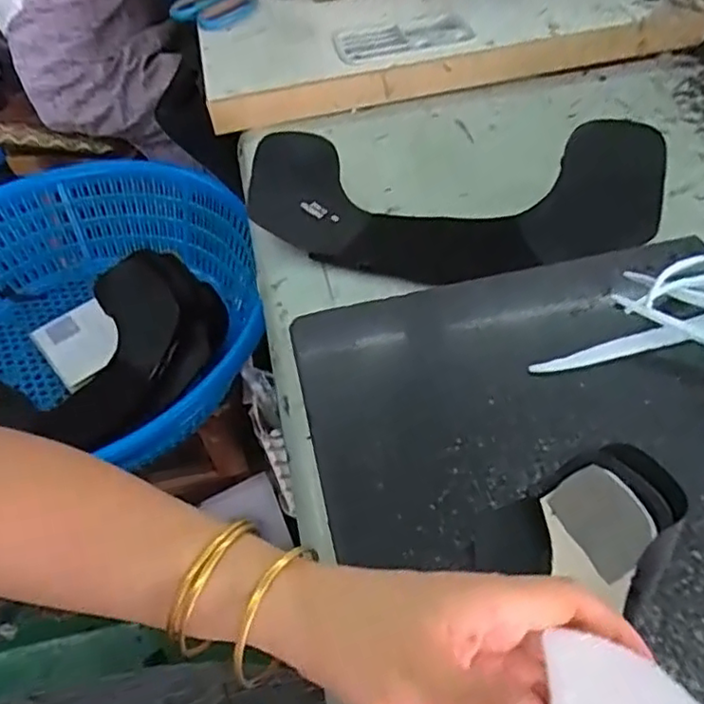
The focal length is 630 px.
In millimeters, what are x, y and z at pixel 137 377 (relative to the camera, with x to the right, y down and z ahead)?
(-245, 29, 715)

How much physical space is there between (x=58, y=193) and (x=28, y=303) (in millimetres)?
170

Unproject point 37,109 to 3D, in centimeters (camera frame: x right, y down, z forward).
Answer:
(-56.1, -43.2, 112.0)

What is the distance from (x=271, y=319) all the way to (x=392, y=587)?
27.2 centimetres

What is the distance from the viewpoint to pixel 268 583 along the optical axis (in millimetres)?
245

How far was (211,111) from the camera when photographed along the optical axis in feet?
2.084

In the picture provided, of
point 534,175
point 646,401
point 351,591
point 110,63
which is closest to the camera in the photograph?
point 351,591

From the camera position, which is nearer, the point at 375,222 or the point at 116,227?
the point at 375,222

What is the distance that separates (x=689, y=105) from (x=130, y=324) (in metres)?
0.651

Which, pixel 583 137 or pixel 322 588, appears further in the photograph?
pixel 583 137

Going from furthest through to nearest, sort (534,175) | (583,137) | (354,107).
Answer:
(354,107) → (534,175) → (583,137)

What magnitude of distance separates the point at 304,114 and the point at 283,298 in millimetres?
261

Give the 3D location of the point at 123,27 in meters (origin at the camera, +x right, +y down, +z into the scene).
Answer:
(-0.396, -0.564, 1.091)

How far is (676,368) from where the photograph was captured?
373 millimetres

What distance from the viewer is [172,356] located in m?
0.727

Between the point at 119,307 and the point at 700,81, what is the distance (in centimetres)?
69.2

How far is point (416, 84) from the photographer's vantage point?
0.672 m

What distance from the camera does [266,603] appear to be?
0.242 metres

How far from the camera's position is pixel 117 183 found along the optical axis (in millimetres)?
936

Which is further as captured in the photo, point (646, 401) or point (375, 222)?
point (375, 222)

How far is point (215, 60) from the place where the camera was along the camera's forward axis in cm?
72.4

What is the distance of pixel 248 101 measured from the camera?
0.651 m

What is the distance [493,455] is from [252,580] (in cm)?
15.6
